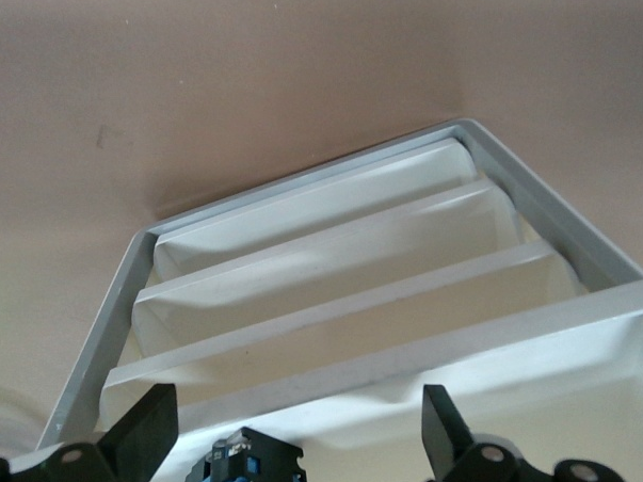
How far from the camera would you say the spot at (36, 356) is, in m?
0.449 m
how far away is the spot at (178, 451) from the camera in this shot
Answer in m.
0.177 m
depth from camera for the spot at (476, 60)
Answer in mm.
295 mm
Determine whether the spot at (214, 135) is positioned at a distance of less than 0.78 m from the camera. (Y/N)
Y
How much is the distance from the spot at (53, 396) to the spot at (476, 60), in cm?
57.1 cm
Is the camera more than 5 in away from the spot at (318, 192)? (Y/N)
Y
